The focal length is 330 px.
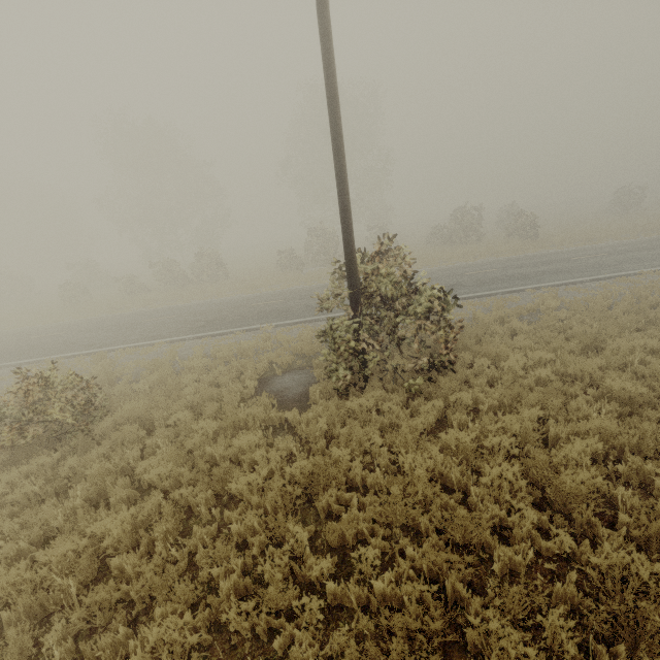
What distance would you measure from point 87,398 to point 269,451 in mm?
5033

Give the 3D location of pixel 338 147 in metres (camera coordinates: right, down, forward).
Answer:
(0.18, -3.65, 6.62)

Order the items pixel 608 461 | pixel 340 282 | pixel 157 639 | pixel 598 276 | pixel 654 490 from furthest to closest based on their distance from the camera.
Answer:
pixel 598 276
pixel 340 282
pixel 608 461
pixel 654 490
pixel 157 639

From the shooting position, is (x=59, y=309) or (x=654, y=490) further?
(x=59, y=309)

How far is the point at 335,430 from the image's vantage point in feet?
23.1

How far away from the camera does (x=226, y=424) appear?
7.31 metres

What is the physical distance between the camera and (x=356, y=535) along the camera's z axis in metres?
4.78

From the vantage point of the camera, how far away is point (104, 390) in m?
10.0

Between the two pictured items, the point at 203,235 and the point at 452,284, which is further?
the point at 203,235

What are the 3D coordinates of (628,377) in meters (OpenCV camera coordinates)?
(6.55, 1.05, 7.24)

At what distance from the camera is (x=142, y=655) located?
3.41 metres

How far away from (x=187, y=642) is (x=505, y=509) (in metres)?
4.26

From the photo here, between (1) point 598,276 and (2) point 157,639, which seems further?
(1) point 598,276

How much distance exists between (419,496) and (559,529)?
1.75 meters

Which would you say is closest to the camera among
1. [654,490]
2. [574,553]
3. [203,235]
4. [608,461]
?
[574,553]

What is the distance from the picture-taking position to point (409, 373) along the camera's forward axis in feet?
27.2

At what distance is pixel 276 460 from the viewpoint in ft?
20.7

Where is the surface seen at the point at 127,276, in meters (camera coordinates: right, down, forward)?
(-15.86, -4.16, 25.83)

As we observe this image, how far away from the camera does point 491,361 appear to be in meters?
8.84
